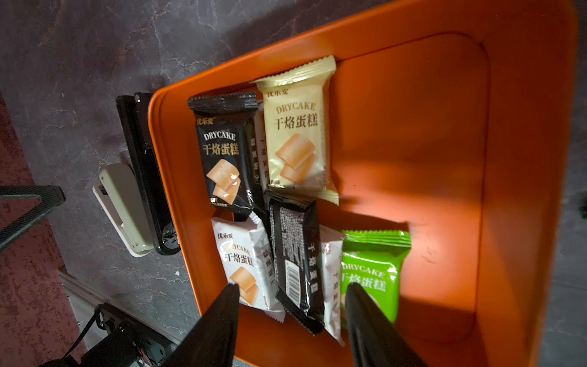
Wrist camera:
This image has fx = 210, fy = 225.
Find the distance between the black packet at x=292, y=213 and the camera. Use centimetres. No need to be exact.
13

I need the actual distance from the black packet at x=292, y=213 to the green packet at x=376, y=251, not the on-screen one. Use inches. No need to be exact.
2

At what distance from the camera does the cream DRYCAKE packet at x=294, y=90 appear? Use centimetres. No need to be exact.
13

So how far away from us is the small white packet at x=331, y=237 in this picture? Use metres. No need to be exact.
0.13

